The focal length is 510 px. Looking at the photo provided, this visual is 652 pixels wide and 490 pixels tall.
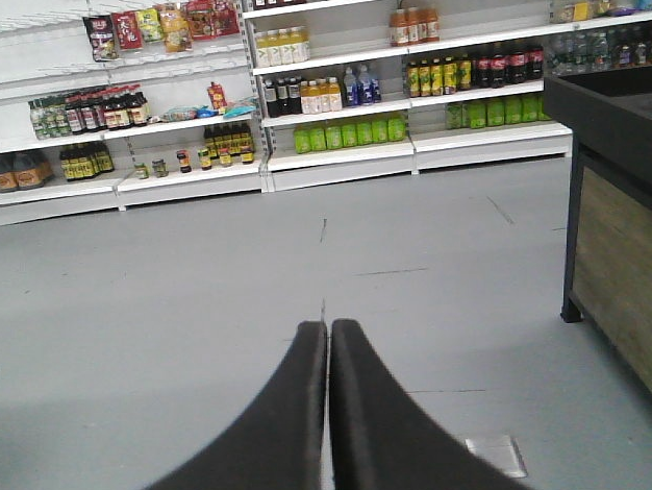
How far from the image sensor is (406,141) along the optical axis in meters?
3.205

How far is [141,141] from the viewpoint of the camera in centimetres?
341.0

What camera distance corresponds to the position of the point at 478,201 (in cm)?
258.6

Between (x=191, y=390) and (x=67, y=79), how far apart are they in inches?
101.98

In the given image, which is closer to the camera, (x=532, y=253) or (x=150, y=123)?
(x=532, y=253)

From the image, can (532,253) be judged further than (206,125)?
No

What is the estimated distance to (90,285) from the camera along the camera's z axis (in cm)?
233.1

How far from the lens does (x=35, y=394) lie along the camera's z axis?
65.37 inches

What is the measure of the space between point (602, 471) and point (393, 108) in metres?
2.263

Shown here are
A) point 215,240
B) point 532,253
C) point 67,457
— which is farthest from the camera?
point 215,240

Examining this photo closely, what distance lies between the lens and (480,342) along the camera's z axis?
1.595 metres

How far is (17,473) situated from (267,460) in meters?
1.630

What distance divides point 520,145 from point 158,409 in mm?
2431

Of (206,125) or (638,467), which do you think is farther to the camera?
(206,125)

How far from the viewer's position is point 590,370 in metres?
1.428

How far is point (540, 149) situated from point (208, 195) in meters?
1.998

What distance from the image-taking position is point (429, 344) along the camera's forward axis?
161.7 cm

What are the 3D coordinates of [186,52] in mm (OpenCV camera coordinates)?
(-859, -1188, 3168)

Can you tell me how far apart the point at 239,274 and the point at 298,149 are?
1.274 m

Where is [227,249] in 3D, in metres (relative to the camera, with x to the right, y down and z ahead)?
(-0.472, 0.023, 2.467)

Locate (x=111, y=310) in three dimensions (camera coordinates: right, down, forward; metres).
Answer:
(-0.857, 0.260, 2.084)

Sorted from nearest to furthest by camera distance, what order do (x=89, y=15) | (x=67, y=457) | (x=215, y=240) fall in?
(x=67, y=457), (x=215, y=240), (x=89, y=15)

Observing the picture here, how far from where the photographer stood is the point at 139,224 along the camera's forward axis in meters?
2.939
